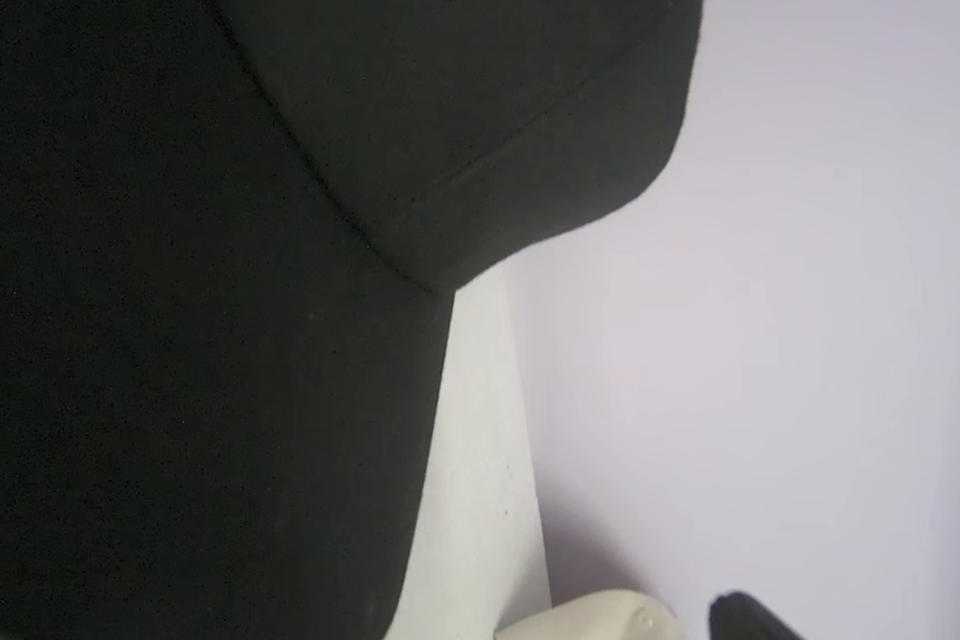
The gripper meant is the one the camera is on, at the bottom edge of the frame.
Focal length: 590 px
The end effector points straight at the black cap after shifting four centimetres left and eight centimetres up.
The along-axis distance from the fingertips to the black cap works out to three centimetres.
